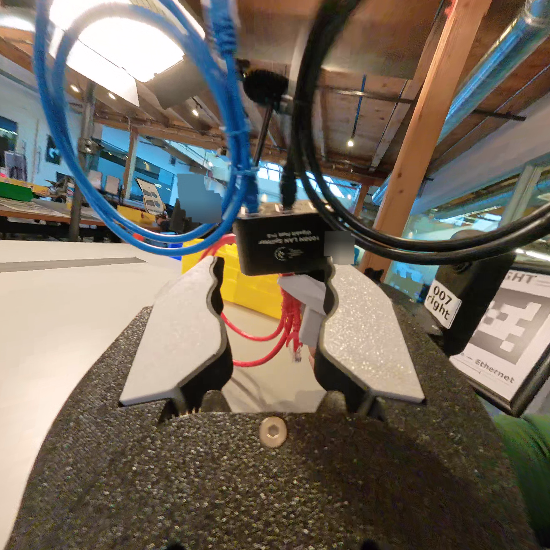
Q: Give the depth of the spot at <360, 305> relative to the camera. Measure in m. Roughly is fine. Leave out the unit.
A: 0.09
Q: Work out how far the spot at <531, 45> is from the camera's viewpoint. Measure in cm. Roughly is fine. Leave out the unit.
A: 147
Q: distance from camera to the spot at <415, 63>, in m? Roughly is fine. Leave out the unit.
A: 1.66
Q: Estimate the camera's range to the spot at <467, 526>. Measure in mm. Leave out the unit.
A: 38
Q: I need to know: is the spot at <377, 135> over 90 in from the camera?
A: yes
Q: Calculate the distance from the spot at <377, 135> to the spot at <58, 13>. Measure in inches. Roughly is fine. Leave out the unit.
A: 209
